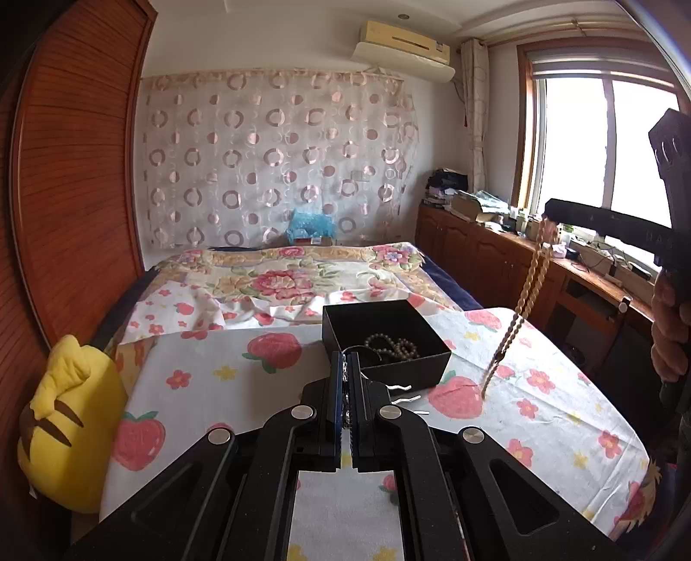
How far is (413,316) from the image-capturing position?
14.33 inches

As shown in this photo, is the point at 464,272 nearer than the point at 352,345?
No

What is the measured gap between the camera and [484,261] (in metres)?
1.583

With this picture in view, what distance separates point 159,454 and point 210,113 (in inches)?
83.67

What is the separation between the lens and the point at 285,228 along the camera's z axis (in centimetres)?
206.5

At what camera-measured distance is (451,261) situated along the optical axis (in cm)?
191.9

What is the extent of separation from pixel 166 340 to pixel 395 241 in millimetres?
2192

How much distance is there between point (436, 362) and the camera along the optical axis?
0.284 m

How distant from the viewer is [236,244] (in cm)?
198.7

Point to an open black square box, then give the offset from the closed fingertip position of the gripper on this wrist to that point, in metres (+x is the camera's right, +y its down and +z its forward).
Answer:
(384, 340), offset (0.057, 0.034, 0.251)

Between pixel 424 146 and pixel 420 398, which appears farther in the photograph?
pixel 424 146

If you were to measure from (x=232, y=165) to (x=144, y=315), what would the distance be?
145.9cm

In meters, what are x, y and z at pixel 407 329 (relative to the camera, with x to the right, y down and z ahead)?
(0.091, 0.052, 0.376)

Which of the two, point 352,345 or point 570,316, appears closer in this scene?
point 352,345

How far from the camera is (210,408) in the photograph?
25.0 centimetres

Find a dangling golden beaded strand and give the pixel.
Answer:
(529,293)

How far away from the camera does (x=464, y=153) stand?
77.61 inches

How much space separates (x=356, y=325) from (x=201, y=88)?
214.1 cm

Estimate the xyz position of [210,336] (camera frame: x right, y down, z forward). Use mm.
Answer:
(-201, 64, 359)
